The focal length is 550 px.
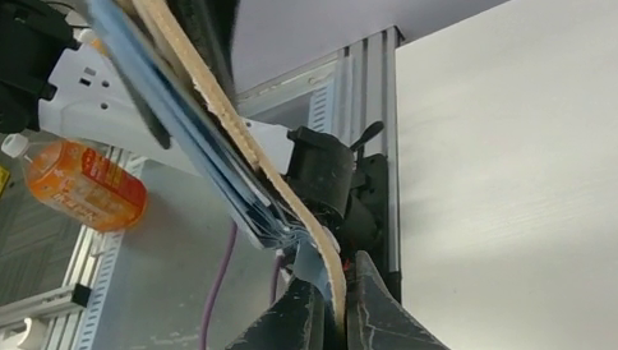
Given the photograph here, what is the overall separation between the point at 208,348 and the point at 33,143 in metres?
0.380

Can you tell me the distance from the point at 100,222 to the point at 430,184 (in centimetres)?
51.6

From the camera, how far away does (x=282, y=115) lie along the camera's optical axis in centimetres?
78.9

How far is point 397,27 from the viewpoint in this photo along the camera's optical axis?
0.755 m

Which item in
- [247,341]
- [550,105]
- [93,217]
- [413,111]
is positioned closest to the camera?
[247,341]

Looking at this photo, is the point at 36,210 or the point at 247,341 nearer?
the point at 247,341

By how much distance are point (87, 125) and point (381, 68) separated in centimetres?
39.9

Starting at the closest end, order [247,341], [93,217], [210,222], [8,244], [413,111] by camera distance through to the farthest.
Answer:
[247,341] → [413,111] → [210,222] → [93,217] → [8,244]

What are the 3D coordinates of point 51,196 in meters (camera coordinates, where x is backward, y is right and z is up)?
(-0.777, -0.351, -0.030)

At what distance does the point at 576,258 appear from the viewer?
44.3 centimetres

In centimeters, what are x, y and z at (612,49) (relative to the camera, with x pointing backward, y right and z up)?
(-52.8, 29.9, 12.4)

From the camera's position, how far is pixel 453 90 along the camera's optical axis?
2.049ft

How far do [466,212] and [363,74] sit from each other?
0.276 metres

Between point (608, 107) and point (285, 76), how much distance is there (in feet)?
1.542

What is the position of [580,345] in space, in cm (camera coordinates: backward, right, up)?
(-40.7, 21.0, -13.2)

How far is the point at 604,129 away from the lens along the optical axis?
0.489m

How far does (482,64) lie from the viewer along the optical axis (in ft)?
2.029

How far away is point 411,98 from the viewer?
2.149ft

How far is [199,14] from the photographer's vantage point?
0.154m

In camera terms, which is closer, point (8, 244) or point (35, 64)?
point (35, 64)

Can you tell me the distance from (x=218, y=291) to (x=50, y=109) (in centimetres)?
32.5

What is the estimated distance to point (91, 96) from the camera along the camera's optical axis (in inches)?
16.72
